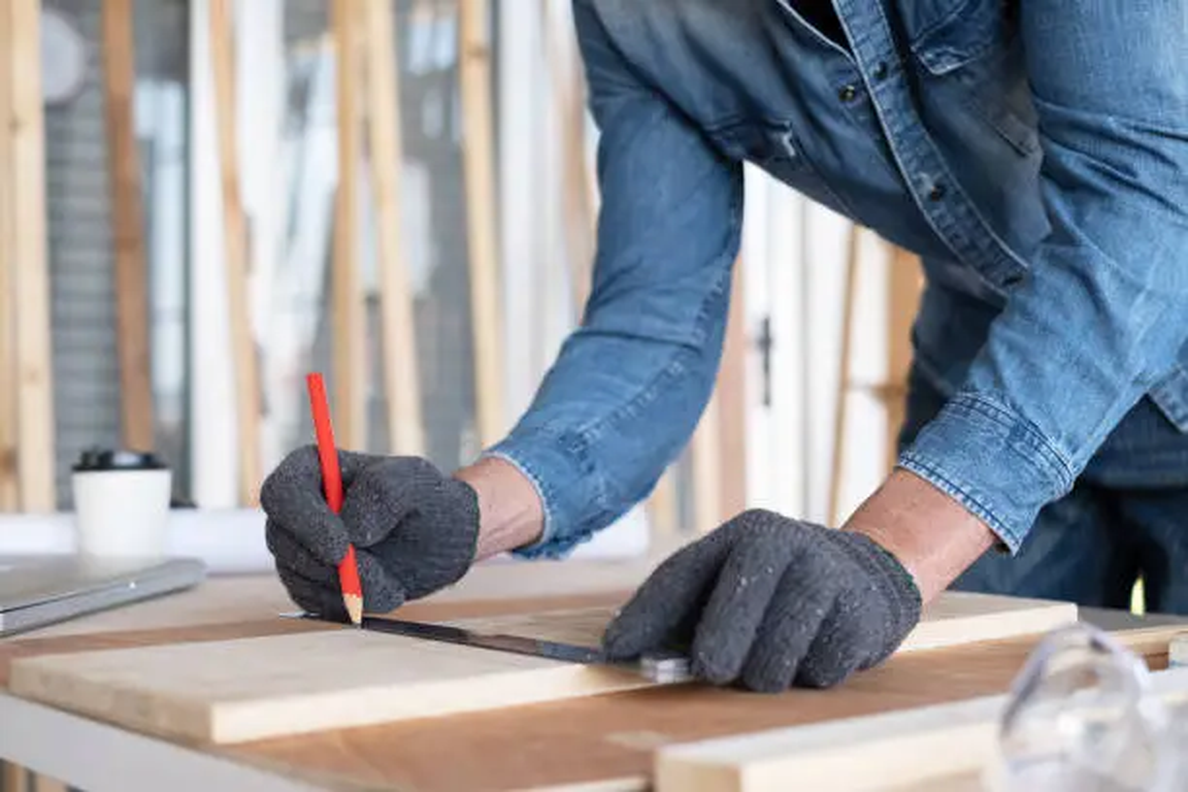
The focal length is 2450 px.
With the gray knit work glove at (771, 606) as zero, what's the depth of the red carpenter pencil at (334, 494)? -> 0.27 metres
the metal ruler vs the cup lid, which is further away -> the cup lid
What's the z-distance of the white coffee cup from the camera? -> 2.21 metres
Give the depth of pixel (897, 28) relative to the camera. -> 1.93 metres
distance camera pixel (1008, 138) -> 1.99 metres
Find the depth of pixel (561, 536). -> 2.04 metres
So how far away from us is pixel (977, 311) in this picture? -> 2.27 metres
